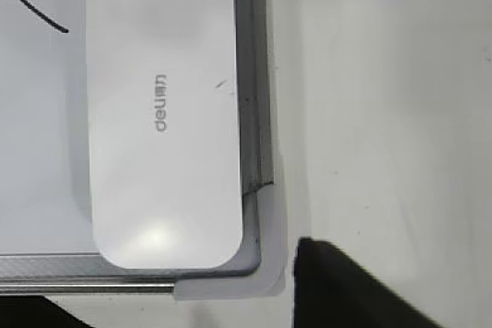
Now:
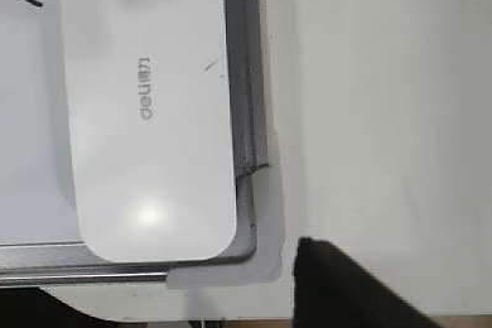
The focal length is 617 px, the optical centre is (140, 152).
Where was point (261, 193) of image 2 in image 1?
[266, 209]
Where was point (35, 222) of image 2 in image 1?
[50, 233]
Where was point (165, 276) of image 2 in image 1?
[173, 288]
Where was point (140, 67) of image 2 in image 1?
[157, 83]
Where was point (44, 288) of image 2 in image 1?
[52, 297]
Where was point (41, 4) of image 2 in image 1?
[67, 30]
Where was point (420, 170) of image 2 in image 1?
[418, 196]
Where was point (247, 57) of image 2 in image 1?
[255, 83]
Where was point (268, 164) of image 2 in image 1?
[272, 182]
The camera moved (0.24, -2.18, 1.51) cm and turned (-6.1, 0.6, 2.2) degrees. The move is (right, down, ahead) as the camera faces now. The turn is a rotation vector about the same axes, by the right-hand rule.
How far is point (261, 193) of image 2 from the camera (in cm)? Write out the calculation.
Match in image 1: (266, 209)
Lens distortion: small
With the camera's turn undone = (266, 209) rotated by (6.1, -0.6, -2.2) degrees = (260, 138)
Disparity in y = 138 - 193 = -55 px
Pixels from centre = 138 - 152 = -14 px
Depth = (focal length * move down - pixels from centre * move ahead) / disparity = (617 * (-2.18) - (-14) * 1.51) / (-55) = (-1345.06 - (-21.14)) / (-55) = -1323.92 / (-55) = 24.1 cm
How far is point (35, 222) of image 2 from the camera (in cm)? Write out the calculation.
Match in image 1: (50, 233)
Lens distortion: small
With the camera's turn undone = (50, 233) rotated by (6.1, -0.6, -2.2) degrees = (46, 170)
Disparity in y = 170 - 222 = -52 px
Pixels from centre = 170 - 152 = 18 px
Depth = (focal length * move down - pixels from centre * move ahead) / disparity = (617 * (-2.18) - 18 * 1.51) / (-52) = (-1345.06 - 27.18) / (-52) = -1372.24 / (-52) = 26.4 cm
